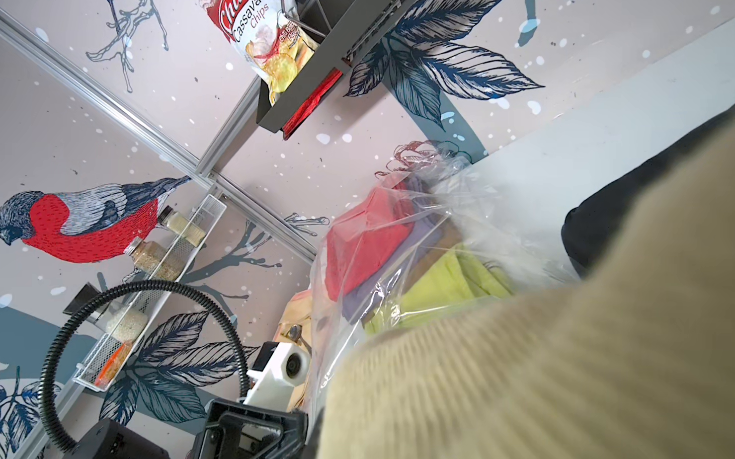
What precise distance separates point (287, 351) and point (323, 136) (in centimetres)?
59.0

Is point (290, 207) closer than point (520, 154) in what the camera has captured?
No

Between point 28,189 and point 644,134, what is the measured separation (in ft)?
3.673

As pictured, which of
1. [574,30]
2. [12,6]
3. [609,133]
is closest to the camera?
[609,133]

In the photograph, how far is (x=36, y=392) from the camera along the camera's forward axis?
0.596 metres

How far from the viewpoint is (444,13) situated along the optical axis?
1.916ft

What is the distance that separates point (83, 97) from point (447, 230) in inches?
36.69

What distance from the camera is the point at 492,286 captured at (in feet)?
1.485

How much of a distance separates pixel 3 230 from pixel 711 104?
1.175 m

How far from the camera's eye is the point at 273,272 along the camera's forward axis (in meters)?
1.018

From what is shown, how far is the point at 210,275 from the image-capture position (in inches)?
34.86

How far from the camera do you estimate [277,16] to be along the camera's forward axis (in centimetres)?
50.4

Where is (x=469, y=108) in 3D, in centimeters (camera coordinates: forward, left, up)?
(68.4, -20.3, 22.7)

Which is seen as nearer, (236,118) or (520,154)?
(520,154)

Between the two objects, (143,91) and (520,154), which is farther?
(143,91)

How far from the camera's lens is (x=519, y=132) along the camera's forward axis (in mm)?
679

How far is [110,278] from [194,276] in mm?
181

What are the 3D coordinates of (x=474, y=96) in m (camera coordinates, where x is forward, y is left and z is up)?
(0.668, -0.208, 0.242)

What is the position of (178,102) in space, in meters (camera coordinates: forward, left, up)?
(0.811, 0.472, 0.295)

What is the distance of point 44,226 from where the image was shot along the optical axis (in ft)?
2.236

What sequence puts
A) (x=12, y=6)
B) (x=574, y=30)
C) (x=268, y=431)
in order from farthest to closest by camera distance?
(x=12, y=6)
(x=574, y=30)
(x=268, y=431)

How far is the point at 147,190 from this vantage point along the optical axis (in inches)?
33.30

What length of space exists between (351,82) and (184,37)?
14.52 inches
